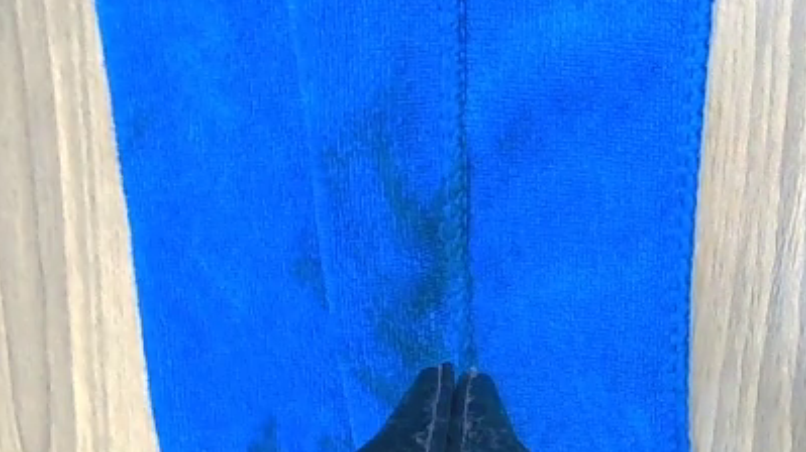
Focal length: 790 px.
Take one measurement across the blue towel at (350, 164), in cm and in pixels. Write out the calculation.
Physical span ≈ 14.1 cm
Edge pixels: (122, 164), (695, 164)
Span in the image = 695 - 122 = 573 px
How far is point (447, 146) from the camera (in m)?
0.177
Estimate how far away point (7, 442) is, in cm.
23.3
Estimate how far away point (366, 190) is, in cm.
18.2
